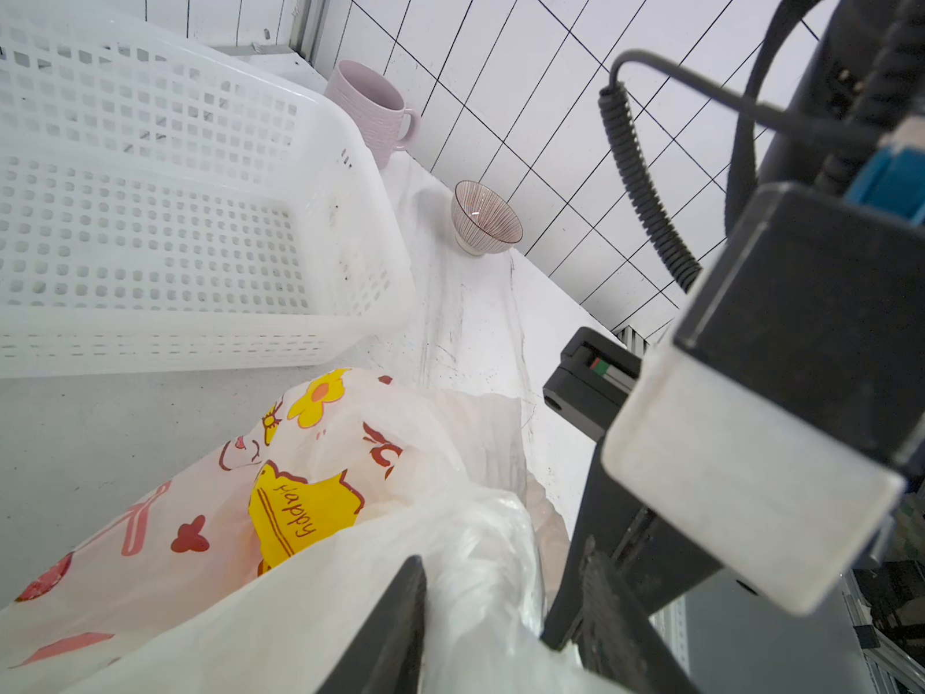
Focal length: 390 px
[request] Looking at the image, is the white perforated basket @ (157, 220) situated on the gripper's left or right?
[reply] left
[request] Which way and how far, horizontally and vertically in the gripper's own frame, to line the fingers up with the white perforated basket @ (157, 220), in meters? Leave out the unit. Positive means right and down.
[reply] (-0.282, -0.030)
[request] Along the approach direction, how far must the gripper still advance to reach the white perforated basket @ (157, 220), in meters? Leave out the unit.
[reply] 0.277
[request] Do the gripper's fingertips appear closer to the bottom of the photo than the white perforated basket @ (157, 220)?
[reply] yes
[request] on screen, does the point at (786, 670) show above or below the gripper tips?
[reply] below
